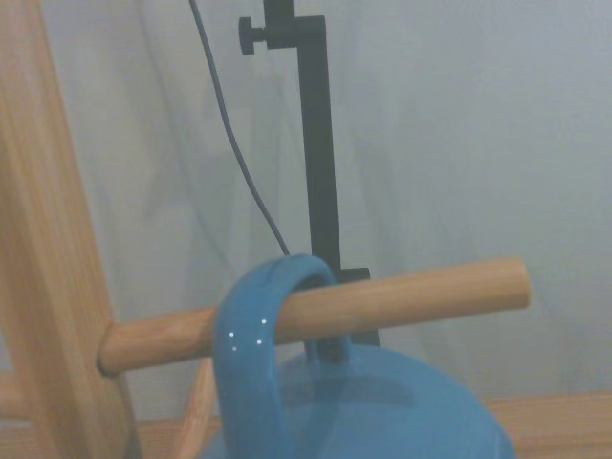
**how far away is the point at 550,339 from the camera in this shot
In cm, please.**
Maybe 73.7 cm.

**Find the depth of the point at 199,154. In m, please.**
It's 0.659 m away.

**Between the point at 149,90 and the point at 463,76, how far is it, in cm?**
Somewhere around 33.7 cm.

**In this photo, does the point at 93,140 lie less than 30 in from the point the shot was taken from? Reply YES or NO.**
YES

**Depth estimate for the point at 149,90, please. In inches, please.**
Maybe 25.1 in.

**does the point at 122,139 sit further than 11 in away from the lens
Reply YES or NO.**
YES

